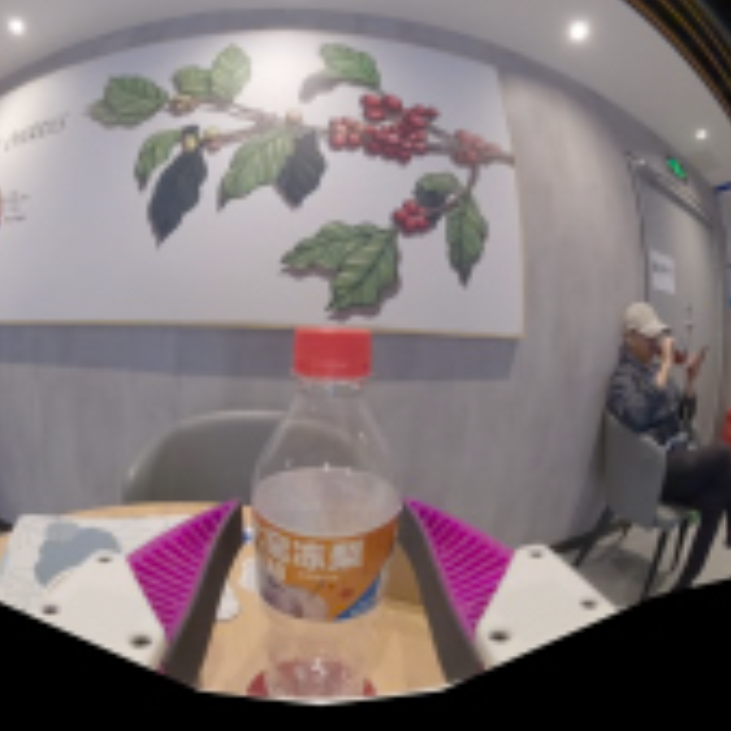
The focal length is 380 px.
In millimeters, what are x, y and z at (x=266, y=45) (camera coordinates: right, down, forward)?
(-339, -1257, 1033)

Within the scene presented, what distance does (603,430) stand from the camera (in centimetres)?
153.8

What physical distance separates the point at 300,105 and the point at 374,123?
0.269m

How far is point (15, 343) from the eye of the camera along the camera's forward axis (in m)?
0.982

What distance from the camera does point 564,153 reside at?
136.8 centimetres

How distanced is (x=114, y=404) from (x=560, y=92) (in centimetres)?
247.7

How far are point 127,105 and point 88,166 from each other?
286 millimetres

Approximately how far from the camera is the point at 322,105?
3.634ft

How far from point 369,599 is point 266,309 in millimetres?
1090

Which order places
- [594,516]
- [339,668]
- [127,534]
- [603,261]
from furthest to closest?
[594,516], [603,261], [127,534], [339,668]

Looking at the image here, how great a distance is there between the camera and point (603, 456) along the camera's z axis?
1560 mm

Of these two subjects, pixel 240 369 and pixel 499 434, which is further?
pixel 499 434

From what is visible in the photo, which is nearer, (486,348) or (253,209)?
(253,209)

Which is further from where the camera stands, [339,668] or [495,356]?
[495,356]

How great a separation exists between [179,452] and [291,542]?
3.117 feet

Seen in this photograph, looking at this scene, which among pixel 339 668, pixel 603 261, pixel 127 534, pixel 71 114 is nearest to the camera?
pixel 339 668

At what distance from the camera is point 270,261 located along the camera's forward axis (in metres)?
1.132

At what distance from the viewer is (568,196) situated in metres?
1.385

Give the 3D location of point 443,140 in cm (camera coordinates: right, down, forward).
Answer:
(31.3, -82.7, 120.6)

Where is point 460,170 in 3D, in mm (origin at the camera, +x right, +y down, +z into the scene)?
(368, -706, 1229)

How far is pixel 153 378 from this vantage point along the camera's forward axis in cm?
112.8

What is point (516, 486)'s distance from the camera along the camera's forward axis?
4.762ft

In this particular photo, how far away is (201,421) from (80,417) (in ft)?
1.828
